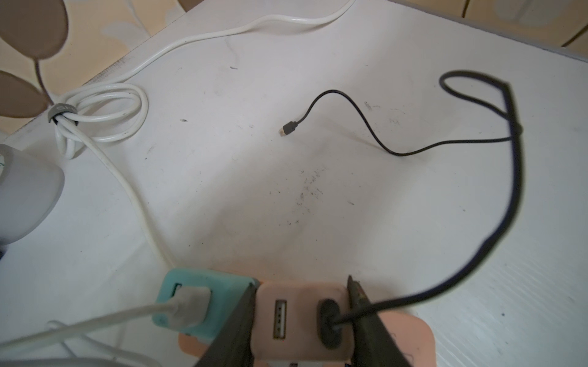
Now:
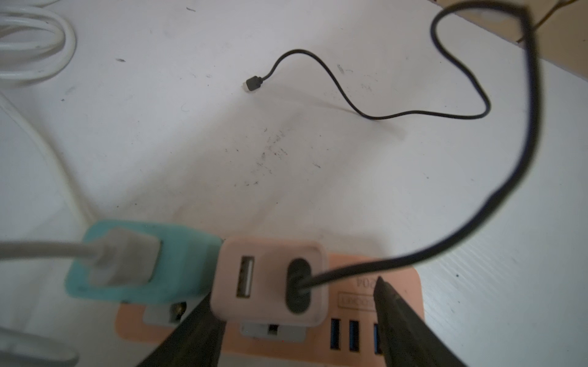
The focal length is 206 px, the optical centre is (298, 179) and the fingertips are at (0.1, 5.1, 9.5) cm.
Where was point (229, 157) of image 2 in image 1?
[273, 198]
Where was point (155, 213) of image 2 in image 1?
[218, 251]
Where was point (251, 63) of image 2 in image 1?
[286, 109]
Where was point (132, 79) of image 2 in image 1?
[192, 135]
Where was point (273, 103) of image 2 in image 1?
[308, 145]
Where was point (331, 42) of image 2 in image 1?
[358, 79]
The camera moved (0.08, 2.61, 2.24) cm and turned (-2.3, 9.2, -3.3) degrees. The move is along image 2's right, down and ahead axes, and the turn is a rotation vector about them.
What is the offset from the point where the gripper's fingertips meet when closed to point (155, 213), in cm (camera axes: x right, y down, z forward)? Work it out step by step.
In image 1: (218, 251)
Lens distortion: small, but non-square pixels can throw off triangulation
Estimated depth: about 16.1 cm
Right of the camera: about -11.2 cm
Down from the camera: about 2.5 cm
From the fingertips = (right, down, depth) - fingertips = (-11.2, 2.5, 16.1) - (0.1, 5.1, 9.5) = (-11.3, -2.6, 6.6) cm
Is that point where the fingertips would close? no
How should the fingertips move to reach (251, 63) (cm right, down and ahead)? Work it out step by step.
In image 1: (286, 109)
Lens distortion: small, but non-square pixels can throw off triangulation
Estimated depth: about 22.8 cm
Right of the camera: about -5.3 cm
Down from the camera: about -12.0 cm
From the fingertips = (right, down, depth) - fingertips = (-5.3, -12.0, 22.8) - (0.1, 5.1, 9.5) = (-5.4, -17.1, 13.3) cm
Is that point where the fingertips would close? no
